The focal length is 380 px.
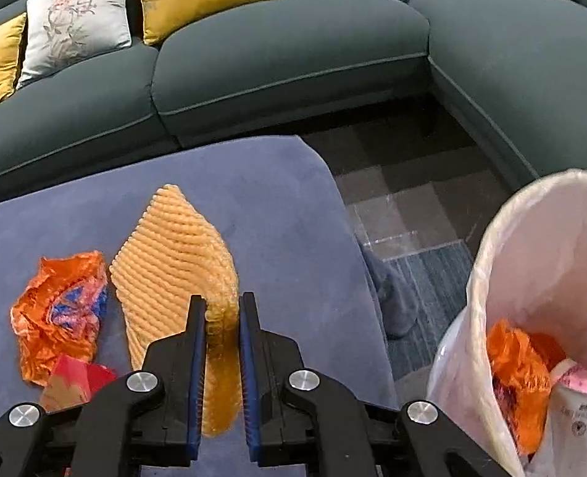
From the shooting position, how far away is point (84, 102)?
0.800 meters

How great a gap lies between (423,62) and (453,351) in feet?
2.643

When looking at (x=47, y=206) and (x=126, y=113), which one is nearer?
(x=47, y=206)

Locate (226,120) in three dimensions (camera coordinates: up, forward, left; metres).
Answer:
(0.278, 0.863, 0.152)

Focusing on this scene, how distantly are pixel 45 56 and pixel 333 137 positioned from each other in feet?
3.087

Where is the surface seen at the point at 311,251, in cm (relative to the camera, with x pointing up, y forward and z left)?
(-1.1, 32.0, -1.5)

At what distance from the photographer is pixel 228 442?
8.75 inches

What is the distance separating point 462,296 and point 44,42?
1349mm

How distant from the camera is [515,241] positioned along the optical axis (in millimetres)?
213

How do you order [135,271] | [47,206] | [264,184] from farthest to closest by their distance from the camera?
[47,206] > [264,184] > [135,271]

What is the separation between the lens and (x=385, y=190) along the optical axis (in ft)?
3.198

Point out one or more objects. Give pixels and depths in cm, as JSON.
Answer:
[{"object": "green corner sofa", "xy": [282, 63], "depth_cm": 80.0}, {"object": "wrapper", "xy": [63, 311], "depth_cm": 27.7}]

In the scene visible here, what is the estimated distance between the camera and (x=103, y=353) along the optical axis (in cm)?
27.5

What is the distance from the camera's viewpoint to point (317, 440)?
6.7cm

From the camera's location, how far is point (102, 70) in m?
0.861

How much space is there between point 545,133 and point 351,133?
2.291 ft

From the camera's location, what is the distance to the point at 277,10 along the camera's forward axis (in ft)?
2.839

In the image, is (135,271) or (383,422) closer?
(383,422)
